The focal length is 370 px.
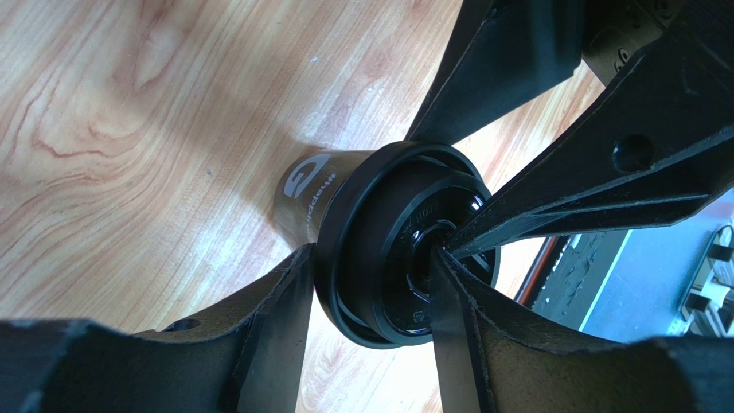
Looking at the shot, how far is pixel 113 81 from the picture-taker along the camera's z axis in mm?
161

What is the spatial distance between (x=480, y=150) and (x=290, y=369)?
0.24 meters

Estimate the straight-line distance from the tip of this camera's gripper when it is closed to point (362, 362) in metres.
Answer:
0.17

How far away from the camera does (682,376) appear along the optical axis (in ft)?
0.10

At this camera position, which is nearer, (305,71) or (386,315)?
(386,315)

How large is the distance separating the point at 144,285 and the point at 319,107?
132 millimetres

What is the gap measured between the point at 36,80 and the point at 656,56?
20.5cm

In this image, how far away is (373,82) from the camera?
0.756ft

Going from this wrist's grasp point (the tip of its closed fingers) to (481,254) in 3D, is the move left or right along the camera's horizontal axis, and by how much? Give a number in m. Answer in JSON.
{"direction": "right", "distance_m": 0.047}

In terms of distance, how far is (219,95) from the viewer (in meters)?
0.18

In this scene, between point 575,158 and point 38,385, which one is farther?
point 575,158

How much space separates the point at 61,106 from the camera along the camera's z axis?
15.3cm

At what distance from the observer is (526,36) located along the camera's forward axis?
0.12m

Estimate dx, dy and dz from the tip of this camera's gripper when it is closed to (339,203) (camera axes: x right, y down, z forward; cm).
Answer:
(-1.1, -2.1, -1.6)

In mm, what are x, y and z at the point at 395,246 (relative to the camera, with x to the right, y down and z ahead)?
(8, 13, 129)

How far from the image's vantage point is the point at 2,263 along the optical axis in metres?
0.15

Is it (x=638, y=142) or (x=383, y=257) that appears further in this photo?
(x=383, y=257)

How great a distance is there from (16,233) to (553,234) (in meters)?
0.22

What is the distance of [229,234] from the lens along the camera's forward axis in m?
0.20

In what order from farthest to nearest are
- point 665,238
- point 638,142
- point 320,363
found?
point 665,238 > point 320,363 > point 638,142

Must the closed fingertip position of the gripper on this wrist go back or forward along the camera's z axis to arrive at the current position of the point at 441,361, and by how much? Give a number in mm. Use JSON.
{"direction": "back", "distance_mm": 36}

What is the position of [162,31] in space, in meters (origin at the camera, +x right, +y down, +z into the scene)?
(-0.094, -0.080, 0.166)

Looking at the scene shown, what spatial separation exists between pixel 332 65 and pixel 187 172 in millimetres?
99

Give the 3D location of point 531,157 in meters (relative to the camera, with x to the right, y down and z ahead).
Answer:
(0.145, -0.048, 0.338)

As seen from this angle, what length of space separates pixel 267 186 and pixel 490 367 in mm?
168

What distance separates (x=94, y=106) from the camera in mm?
159

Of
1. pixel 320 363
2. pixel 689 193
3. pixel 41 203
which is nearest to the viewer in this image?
pixel 689 193
